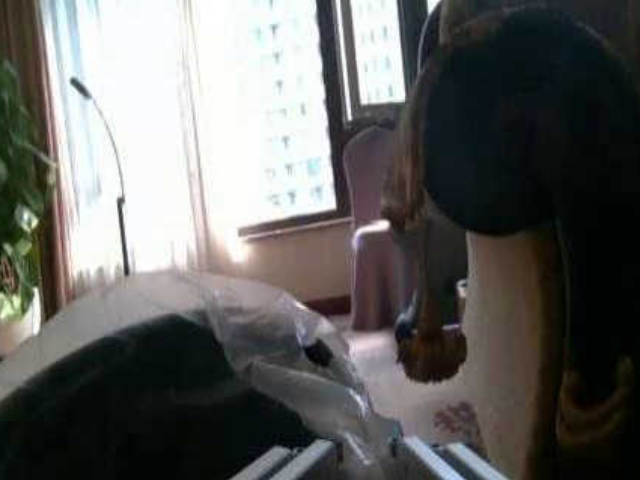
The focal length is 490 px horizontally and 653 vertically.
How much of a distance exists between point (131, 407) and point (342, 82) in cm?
330.0

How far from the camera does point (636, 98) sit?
600mm

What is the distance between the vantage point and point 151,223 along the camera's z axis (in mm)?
3427

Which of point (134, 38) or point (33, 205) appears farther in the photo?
point (134, 38)

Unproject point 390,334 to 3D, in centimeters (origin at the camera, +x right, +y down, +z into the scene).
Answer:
(36.0, 36.5, 248.5)

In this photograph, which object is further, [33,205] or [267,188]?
[267,188]

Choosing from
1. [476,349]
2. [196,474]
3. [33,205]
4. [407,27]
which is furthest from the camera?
[407,27]

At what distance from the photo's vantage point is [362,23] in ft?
10.942

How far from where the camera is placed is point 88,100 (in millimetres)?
3473

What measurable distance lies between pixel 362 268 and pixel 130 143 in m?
1.823

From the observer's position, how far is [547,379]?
649 mm

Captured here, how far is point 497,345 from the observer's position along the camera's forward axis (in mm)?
821

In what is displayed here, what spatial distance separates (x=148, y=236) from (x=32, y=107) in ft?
3.510

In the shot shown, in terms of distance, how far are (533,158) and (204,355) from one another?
533 millimetres

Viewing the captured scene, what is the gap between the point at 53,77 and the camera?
3.531 m

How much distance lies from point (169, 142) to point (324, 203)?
43.55 inches

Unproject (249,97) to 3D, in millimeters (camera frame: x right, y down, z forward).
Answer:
(-498, -749, 3492)

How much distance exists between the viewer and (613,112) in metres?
0.614

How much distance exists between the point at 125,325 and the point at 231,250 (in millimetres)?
3166

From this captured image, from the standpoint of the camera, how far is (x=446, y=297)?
2325 mm

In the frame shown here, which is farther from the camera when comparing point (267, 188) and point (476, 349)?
point (267, 188)

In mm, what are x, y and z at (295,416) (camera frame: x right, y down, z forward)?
(-11, 59, 217)

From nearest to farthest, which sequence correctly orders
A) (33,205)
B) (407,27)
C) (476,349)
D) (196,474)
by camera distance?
(196,474)
(476,349)
(33,205)
(407,27)
